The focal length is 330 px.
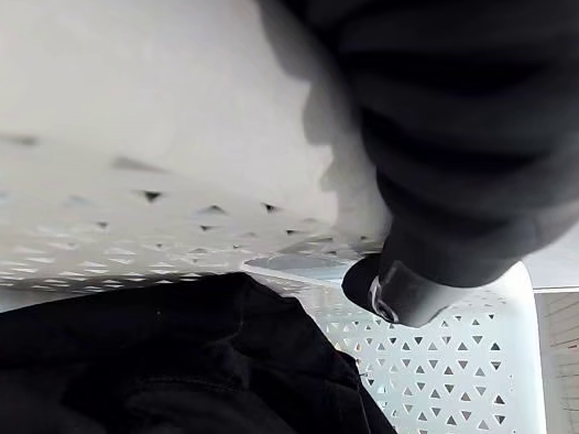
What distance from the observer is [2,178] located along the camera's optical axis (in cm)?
5.6

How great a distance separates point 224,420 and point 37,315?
87 millimetres

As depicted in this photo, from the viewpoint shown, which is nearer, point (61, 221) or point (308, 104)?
point (308, 104)

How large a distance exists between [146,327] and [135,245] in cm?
6.8

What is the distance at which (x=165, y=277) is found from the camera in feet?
0.467

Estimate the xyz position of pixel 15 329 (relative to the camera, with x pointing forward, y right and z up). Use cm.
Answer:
(13.4, -10.7, -4.5)

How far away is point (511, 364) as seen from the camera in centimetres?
20.1

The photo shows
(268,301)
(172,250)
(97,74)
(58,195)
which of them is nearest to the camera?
(97,74)

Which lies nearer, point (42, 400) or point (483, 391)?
point (42, 400)

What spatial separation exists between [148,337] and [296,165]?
0.121 metres

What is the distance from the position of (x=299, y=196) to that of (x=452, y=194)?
29 mm

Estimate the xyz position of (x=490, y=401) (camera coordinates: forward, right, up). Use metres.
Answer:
(0.197, 0.131, -0.120)

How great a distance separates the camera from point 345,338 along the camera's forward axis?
0.910 ft

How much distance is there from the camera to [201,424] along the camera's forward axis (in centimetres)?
12.4

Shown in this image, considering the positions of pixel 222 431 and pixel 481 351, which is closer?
pixel 222 431

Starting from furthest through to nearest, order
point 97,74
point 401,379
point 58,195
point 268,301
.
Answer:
point 401,379 → point 268,301 → point 58,195 → point 97,74

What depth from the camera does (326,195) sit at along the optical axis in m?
0.070

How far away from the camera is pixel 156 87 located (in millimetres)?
44

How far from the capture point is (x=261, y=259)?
130mm

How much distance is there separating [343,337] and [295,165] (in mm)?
249

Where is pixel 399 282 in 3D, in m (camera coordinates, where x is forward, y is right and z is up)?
(0.084, 0.029, -0.017)

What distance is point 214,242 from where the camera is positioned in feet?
0.325

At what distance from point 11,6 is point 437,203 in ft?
0.191
